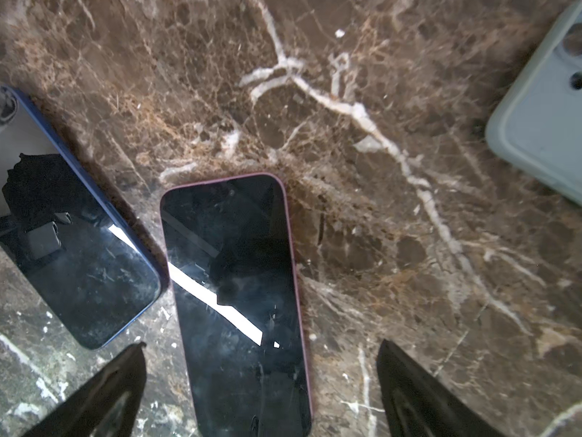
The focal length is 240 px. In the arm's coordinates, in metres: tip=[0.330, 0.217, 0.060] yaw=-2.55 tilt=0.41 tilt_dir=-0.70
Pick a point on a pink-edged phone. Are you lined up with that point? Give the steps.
Pink-edged phone: pixel (236, 295)
Going straight down, the gripper lands at: (267, 307)
Gap right in the image ≈ -0.018 m
Gap up in the image ≈ 0.005 m
Image right, in the arm's axes = (cos(yaw), sin(yaw)) = (cos(-2.55), sin(-2.55)) = (-0.830, -0.558)
Image up, in the arm's axes = (-sin(yaw), cos(yaw)) = (0.558, -0.830)
Move = gap right × image right + gap up × image up = -0.018 × (-0.830, -0.558) + 0.005 × (0.558, -0.830) = (0.018, 0.006) m
New position = tip + move = (0.330, 0.217) + (0.018, 0.006) = (0.348, 0.223) m
Length of the move = √(0.018² + 0.006²) = 0.019 m
Lined up (within 0.02 m)? 0.019 < 0.02, so yes
